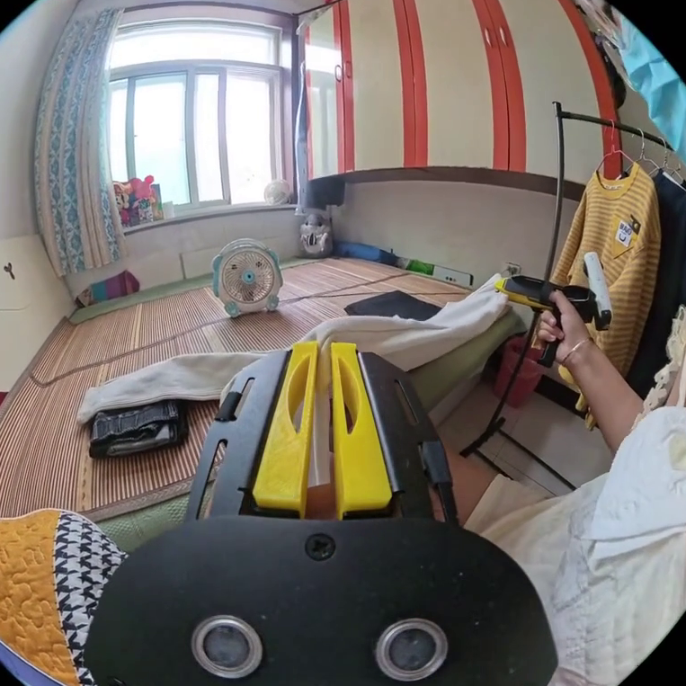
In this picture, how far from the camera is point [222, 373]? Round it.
0.7 meters, roughly.
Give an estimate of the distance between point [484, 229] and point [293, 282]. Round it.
It's about 1.3 meters.
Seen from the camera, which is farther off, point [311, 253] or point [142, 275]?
Probably point [311, 253].
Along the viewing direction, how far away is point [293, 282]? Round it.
The depth is 1.6 meters.
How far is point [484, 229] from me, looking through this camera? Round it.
I'd say 1.5 meters.
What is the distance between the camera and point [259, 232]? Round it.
That's 2.0 meters.
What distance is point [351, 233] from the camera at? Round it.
Close to 2.3 meters.
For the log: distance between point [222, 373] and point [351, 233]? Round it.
Just about 2.0 meters.
